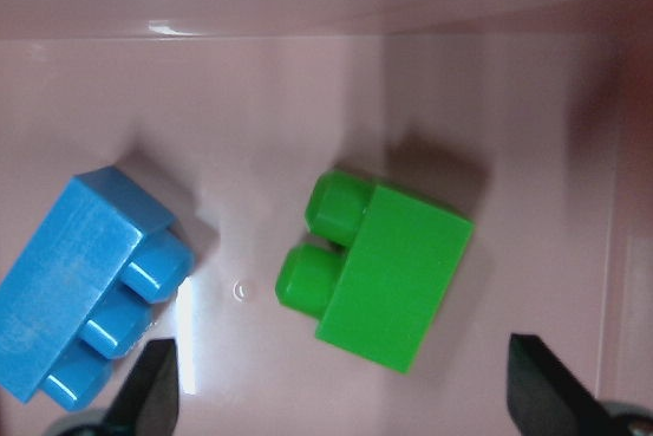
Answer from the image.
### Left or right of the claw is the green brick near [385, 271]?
right

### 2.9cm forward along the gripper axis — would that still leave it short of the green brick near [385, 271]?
yes

